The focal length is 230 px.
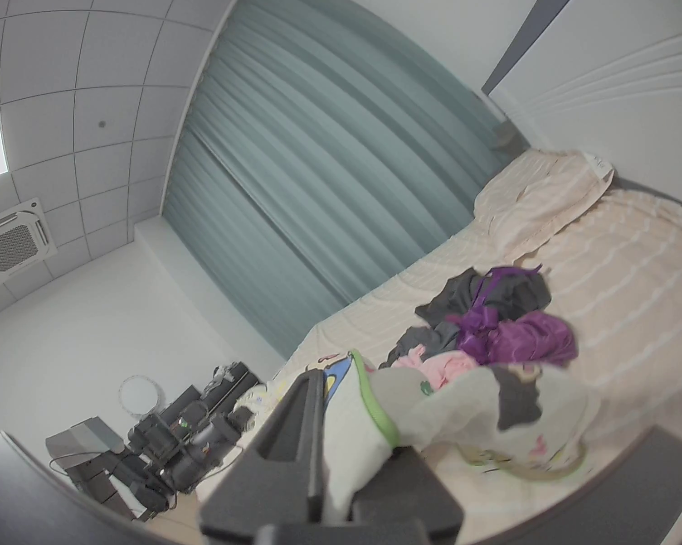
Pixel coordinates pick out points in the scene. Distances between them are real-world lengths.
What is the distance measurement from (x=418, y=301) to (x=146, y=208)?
349.8 centimetres

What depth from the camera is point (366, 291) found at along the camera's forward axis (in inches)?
78.40

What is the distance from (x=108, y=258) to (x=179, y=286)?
1251mm

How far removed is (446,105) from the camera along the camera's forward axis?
1139mm

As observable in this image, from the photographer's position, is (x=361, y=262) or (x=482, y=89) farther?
(x=361, y=262)

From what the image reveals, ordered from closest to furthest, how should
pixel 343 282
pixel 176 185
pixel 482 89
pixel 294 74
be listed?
pixel 482 89 < pixel 294 74 < pixel 343 282 < pixel 176 185

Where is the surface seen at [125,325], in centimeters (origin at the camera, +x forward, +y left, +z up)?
(224.2, 269.6, -74.2)

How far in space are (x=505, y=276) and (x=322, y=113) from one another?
1.56m

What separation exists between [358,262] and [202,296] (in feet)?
7.17

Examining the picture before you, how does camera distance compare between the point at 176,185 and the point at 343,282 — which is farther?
the point at 176,185

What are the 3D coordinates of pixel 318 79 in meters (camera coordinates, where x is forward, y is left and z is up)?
(1.304, 0.137, 1.329)

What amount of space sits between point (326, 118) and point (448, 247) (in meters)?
1.19

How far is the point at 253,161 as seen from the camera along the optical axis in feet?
5.99

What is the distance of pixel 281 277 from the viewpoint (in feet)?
7.63

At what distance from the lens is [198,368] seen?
2.62 metres

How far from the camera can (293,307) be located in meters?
2.47

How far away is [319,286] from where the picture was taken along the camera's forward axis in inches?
85.14

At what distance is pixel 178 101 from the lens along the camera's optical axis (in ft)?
5.42

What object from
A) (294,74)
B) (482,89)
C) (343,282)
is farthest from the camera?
(343,282)

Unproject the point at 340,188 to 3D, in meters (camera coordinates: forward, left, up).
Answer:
(1.654, 0.000, 0.616)

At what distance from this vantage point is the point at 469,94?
105.7 cm

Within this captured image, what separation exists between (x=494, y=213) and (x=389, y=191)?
890 millimetres
